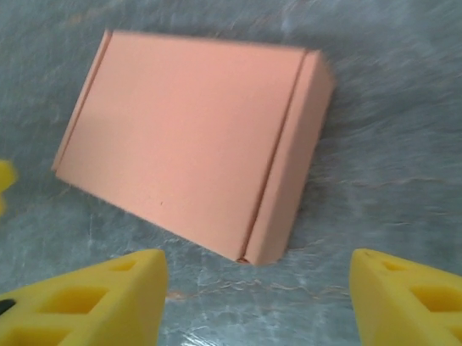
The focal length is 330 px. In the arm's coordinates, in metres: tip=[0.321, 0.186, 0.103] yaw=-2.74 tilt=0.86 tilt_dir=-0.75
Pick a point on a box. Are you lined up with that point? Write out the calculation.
Box: at (192, 133)
Where the gripper would land, going straight down: (330, 255)
Offset right in the picture: about -0.057 m
Offset up in the picture: about 0.060 m
Picture right, in the arm's axes = (cos(yaw), sin(yaw)) = (cos(-2.74), sin(-2.74)) = (-0.920, -0.391)
Picture up, in the arm's axes = (-sin(yaw), cos(yaw)) = (0.391, -0.920)
Move = offset right * picture right + offset up * picture up = -0.057 * (-0.920, -0.391) + 0.060 * (0.391, -0.920) = (0.076, -0.033) m
Goal = tip + move = (0.321, 0.186) + (0.076, -0.033) = (0.397, 0.153) m
Length of the move = sqrt(0.076^2 + (-0.033)^2) = 0.083 m
Lined up (within 0.02 m)? 0.083 >= 0.02, so no
